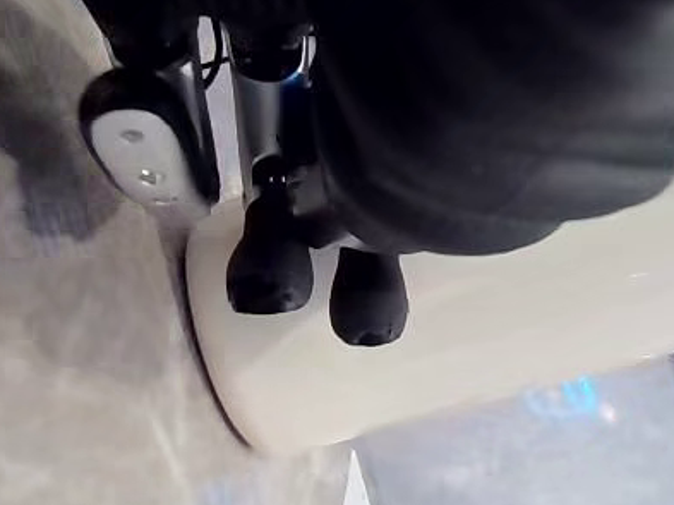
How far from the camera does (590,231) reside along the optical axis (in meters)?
0.138

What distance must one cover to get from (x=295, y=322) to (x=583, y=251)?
83 mm

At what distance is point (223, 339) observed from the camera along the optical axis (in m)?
0.152

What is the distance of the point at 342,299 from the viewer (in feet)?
0.411

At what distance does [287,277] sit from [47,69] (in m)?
0.071

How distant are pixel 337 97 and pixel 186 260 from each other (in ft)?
0.387

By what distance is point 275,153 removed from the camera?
124 millimetres

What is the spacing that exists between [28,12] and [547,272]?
0.142m

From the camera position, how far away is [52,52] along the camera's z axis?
121 millimetres

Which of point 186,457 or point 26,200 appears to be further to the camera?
point 186,457

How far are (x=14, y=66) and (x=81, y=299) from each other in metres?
0.049

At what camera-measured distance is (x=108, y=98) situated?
88 mm

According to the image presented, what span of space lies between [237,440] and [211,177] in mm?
88

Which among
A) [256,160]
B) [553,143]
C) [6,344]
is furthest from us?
[256,160]

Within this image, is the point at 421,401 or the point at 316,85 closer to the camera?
the point at 316,85

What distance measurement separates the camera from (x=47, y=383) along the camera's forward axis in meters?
0.096

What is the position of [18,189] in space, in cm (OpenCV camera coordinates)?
(-5.8, -1.1, 9.5)

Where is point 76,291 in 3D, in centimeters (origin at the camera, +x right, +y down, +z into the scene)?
(-5.4, 0.8, 10.7)

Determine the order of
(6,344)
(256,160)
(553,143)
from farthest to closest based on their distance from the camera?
1. (256,160)
2. (6,344)
3. (553,143)

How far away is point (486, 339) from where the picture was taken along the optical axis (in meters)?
0.146

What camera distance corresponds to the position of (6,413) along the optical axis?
8.6 cm

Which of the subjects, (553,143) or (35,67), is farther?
(35,67)

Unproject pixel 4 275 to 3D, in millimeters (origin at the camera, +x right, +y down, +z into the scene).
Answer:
(-56, 4, 88)
